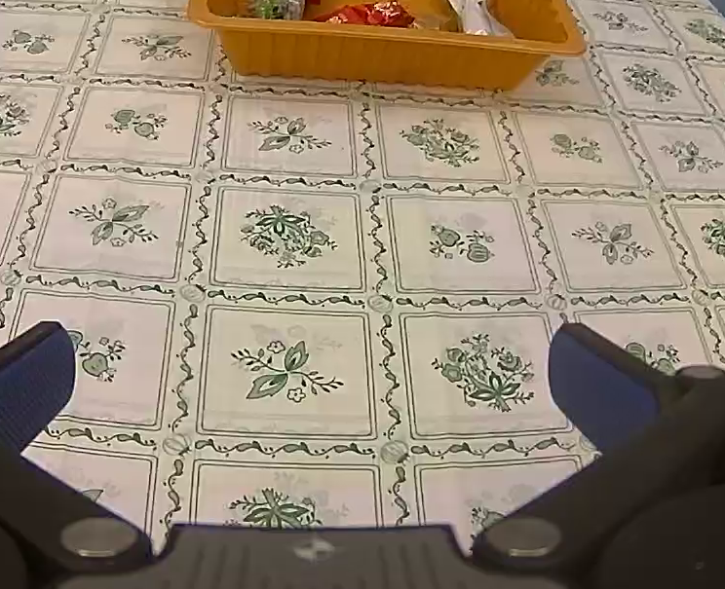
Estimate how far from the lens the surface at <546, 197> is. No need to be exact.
46 cm
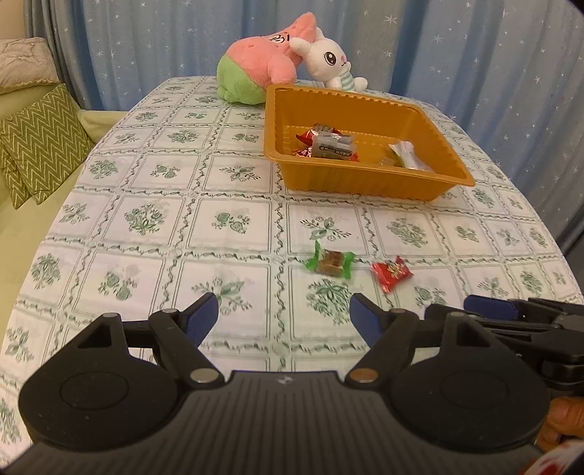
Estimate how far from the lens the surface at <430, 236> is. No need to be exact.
30 cm
